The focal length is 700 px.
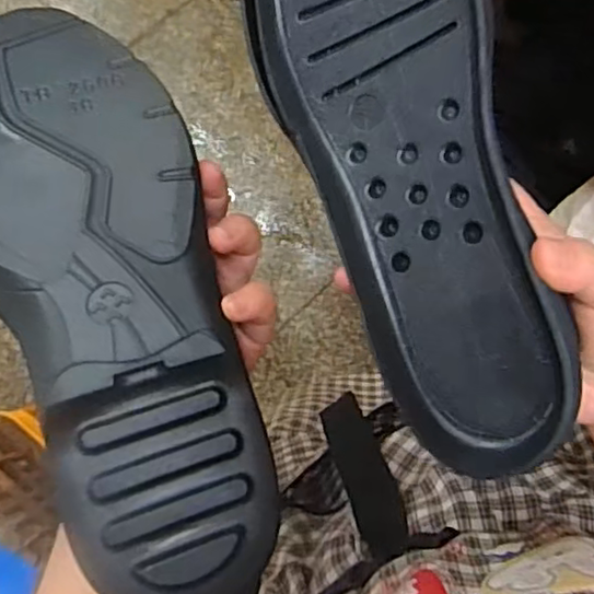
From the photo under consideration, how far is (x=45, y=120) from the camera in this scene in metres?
0.295

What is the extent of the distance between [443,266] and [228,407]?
0.342 ft

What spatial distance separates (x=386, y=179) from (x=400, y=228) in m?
0.022

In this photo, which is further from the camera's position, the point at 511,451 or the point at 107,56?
the point at 107,56

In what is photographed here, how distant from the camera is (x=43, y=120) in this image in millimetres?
295

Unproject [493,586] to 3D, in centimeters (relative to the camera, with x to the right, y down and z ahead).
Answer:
(8.6, 12.5, 30.1)

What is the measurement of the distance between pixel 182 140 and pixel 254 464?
13.7 cm

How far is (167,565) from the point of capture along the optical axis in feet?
0.898

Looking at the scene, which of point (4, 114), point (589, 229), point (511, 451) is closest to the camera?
point (511, 451)

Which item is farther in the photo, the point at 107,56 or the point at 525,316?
the point at 107,56

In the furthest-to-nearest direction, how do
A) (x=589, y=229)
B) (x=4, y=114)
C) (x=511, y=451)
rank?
(x=589, y=229) → (x=4, y=114) → (x=511, y=451)

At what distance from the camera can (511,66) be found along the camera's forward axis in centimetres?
117.1

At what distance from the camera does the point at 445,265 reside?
0.284m

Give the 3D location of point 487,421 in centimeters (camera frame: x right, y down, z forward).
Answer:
(7.8, 5.1, 27.9)

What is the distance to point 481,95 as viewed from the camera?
25.9 centimetres

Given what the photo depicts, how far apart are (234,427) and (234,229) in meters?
0.084

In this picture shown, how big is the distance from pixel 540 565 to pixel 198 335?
17.6cm

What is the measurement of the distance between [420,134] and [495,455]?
13.5 centimetres

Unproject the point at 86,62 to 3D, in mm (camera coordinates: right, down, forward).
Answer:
(-89, -101, 307)

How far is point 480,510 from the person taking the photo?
0.405m

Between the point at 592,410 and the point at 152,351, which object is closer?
the point at 152,351

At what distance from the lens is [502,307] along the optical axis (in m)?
0.271

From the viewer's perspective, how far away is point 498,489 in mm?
424
